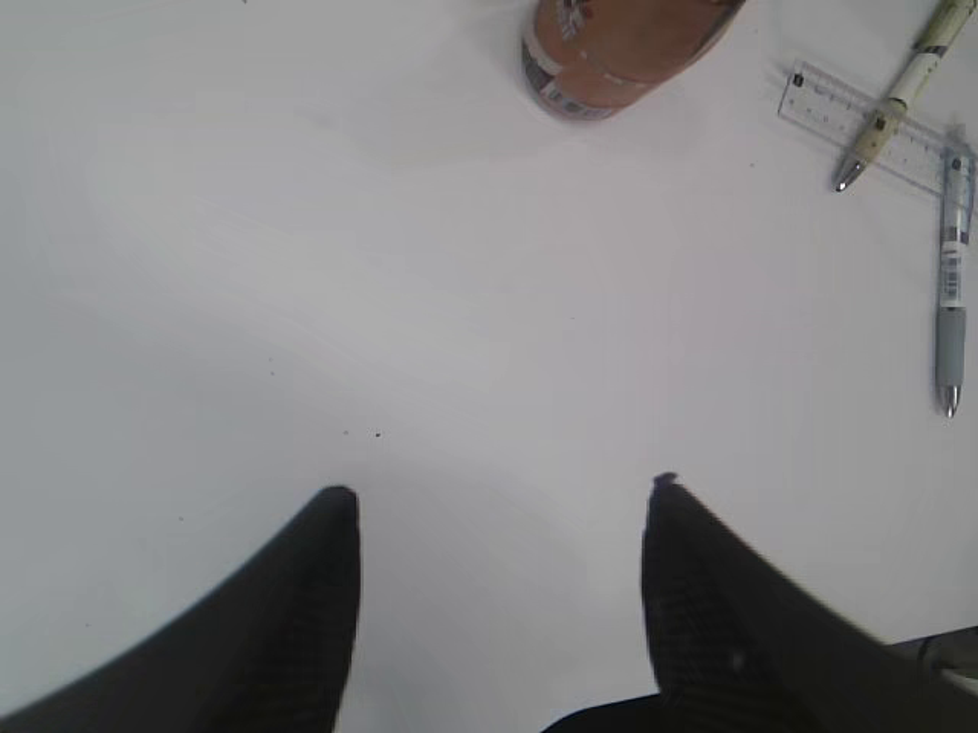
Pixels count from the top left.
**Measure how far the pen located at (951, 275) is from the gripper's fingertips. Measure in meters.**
0.349 m.

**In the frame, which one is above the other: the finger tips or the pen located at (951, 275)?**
The pen located at (951, 275).

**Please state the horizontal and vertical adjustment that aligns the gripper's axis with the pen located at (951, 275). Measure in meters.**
Right 0.226 m, then down 0.032 m.

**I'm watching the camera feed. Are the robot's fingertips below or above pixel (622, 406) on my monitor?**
Below.

